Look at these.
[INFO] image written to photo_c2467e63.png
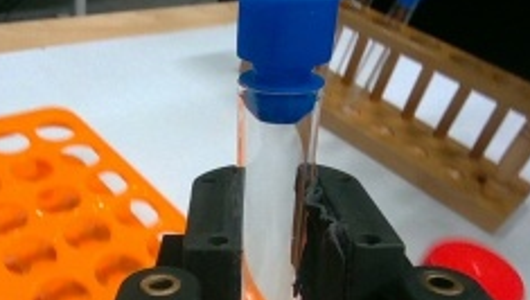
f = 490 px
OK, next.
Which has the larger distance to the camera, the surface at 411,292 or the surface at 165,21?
The surface at 165,21
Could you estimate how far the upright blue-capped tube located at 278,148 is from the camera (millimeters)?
Around 78 mm
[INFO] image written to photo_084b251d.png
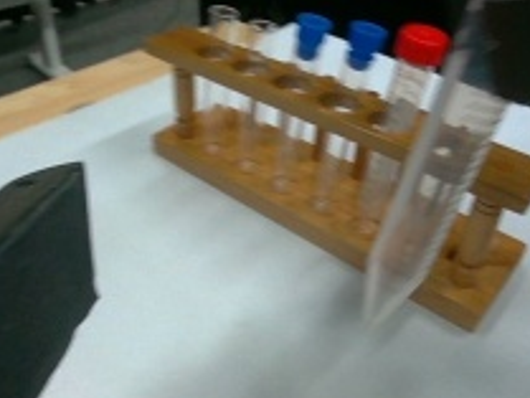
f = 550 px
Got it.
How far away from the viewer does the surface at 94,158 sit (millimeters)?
Around 384 mm
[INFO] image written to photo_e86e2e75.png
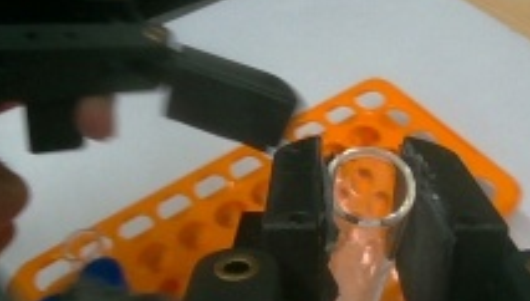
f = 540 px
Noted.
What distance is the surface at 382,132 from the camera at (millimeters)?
Around 309 mm
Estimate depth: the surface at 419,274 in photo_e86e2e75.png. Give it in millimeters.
Around 83 mm
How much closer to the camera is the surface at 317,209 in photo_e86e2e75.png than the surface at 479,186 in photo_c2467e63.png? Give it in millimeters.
269 mm
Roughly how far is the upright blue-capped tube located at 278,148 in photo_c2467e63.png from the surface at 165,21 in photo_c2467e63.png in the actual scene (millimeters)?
Around 511 mm
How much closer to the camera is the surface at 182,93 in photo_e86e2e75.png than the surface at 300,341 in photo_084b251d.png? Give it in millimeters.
104 mm
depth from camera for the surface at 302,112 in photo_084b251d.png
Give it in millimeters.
Around 284 mm
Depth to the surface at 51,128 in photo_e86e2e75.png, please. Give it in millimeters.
Around 182 mm
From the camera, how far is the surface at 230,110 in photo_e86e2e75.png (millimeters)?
Around 167 mm
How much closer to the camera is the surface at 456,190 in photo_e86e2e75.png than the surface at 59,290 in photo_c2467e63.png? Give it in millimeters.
75 mm
